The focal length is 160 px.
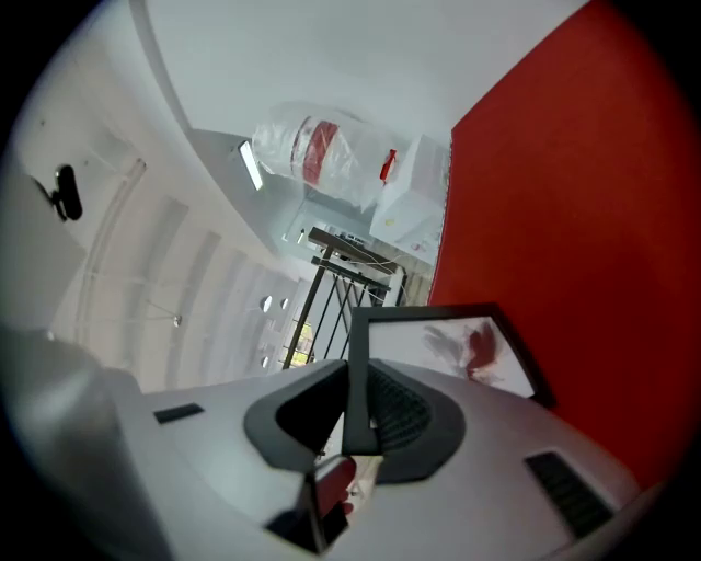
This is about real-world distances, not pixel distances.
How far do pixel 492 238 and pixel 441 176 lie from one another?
313 millimetres

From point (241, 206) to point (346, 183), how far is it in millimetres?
1951

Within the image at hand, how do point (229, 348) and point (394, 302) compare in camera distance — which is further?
point (229, 348)

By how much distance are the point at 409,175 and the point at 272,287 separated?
5293 millimetres

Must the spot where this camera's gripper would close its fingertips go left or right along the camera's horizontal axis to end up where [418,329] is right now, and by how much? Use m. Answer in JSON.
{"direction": "right", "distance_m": 0.060}

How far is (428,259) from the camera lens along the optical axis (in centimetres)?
62.9

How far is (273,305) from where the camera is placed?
4.896 metres

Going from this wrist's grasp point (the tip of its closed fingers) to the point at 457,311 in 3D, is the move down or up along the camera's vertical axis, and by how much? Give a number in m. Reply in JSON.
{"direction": "up", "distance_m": 0.024}

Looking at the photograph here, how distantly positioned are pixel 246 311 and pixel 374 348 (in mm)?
5860

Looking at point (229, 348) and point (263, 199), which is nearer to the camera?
point (263, 199)

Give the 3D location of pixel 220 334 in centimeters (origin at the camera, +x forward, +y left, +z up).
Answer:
(410.3, 408.1, -169.8)

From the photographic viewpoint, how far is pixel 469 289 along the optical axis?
0.196m

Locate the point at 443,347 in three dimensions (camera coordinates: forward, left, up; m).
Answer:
(0.120, -0.072, -0.056)

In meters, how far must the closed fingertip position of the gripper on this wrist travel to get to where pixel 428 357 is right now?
0.067

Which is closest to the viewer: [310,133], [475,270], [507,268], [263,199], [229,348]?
[507,268]

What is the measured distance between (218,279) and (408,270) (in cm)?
462.9

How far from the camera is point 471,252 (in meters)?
0.212

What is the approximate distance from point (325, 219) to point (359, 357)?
199.52 inches

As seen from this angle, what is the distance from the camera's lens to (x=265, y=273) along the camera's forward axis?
4758 millimetres

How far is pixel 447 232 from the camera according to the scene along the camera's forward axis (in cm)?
28.3

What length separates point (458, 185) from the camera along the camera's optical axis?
0.942 ft

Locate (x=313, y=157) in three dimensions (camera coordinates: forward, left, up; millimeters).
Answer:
(397, 114, 343)

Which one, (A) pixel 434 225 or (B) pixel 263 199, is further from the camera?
(B) pixel 263 199

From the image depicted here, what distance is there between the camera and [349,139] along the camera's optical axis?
0.370m

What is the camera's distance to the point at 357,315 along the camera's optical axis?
0.443 feet

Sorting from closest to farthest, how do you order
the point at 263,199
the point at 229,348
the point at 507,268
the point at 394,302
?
the point at 507,268
the point at 394,302
the point at 263,199
the point at 229,348

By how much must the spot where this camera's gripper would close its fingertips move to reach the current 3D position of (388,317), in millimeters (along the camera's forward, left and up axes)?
(27, -35, 21)
